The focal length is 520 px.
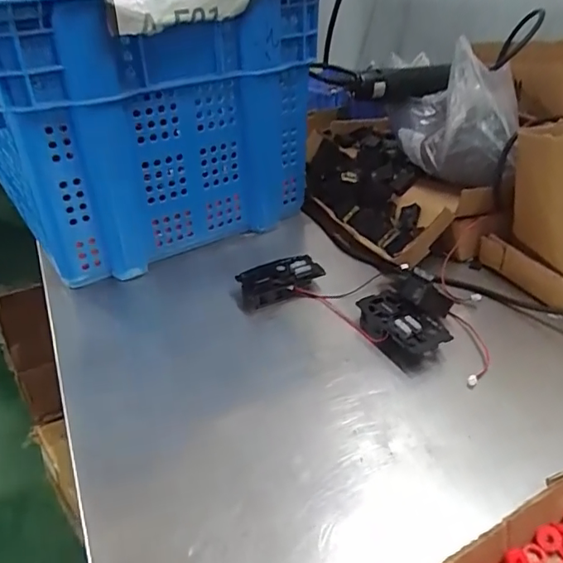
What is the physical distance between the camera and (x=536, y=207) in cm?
55.0

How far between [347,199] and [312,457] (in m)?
0.39

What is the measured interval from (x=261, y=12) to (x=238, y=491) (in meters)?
0.41

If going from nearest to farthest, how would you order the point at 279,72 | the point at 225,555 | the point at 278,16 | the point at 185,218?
the point at 225,555
the point at 278,16
the point at 279,72
the point at 185,218

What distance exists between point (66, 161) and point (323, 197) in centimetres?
33.7

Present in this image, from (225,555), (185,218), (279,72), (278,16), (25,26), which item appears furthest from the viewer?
(185,218)

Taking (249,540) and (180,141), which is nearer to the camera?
(249,540)

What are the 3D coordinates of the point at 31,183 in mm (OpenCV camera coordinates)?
(-302, -119, 629)

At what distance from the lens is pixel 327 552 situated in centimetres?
35.5

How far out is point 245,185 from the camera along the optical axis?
666 millimetres

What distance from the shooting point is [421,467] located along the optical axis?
0.41 metres

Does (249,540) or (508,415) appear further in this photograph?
(508,415)

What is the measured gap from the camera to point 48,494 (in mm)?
1344

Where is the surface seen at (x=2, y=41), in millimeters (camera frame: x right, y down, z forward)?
(-255, -219, 475)

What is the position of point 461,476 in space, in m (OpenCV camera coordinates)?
(0.140, 0.152, 0.406)

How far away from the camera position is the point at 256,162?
65.2 centimetres

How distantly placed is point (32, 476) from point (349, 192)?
117.6 centimetres

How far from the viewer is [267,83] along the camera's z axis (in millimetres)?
585

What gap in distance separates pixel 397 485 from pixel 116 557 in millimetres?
207

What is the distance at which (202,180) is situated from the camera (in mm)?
631

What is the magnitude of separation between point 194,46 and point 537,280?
0.43m

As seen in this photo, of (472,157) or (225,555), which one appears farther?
(472,157)

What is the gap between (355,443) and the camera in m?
0.42
